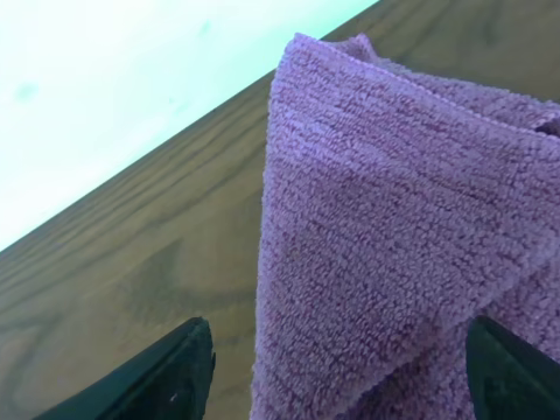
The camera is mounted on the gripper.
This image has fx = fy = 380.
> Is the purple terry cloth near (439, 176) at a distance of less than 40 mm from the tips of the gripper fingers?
no
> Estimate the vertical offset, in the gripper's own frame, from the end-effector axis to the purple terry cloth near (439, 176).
up 33 mm
